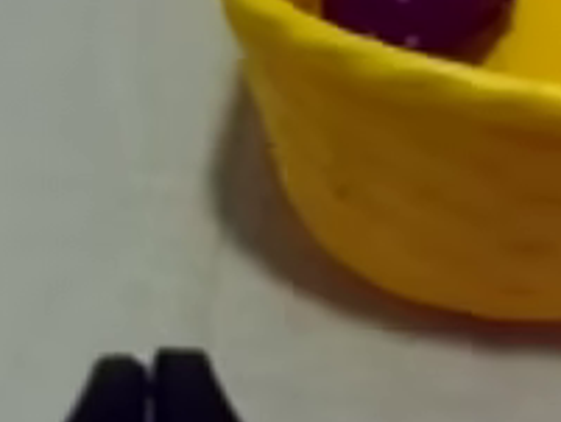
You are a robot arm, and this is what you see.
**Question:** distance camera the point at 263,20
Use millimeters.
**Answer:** 243

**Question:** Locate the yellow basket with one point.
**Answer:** 537,183

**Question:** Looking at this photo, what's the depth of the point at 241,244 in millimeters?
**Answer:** 331

